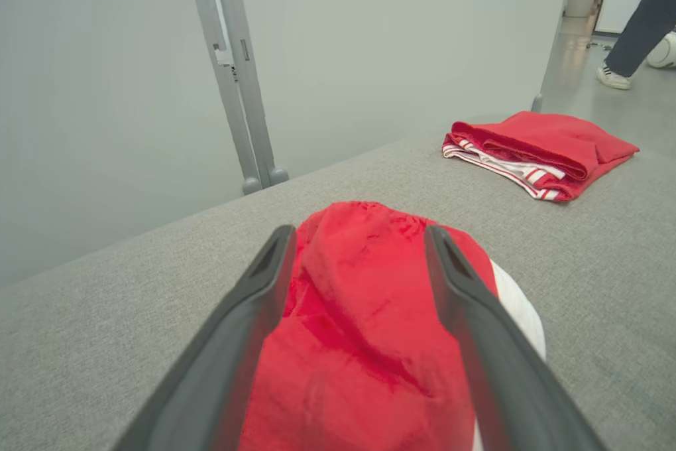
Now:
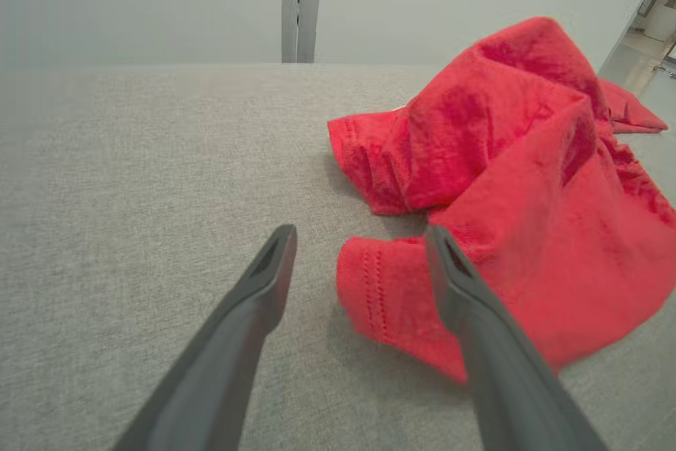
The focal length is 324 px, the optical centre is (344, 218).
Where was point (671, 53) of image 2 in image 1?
[596, 27]
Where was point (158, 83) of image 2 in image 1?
[116, 286]
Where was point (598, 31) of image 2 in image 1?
[530, 45]
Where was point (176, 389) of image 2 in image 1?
on the gripper
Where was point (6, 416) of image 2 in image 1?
out of view
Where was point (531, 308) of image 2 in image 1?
out of view
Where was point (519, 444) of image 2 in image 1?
on the gripper
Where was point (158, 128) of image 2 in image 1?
[127, 369]
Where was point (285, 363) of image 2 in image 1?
out of view
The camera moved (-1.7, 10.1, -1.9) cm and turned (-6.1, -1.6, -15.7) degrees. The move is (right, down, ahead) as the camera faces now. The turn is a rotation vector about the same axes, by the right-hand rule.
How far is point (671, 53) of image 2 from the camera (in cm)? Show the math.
In image 1: (596, 27)
Lens distortion: too large to triangulate
Estimated depth ≈ 267.8 cm
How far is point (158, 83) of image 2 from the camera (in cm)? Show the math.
In image 1: (116, 286)
Lens distortion: small
Without the rotation = (116, 286) rotated by (6.1, 1.6, 15.7) degrees = (126, 189)
Shift in y = 189 - 83 = 106 px
Pixels from centre = 189 - 218 = -29 px
Depth = (focal length × move down - pixels from centre × move ahead) / shift = (324 × 10.1 - (-29) × (-1.9)) / 106 = (3272.4 - 55.1) / 106 = 3217.3 / 106 = 30.4 cm
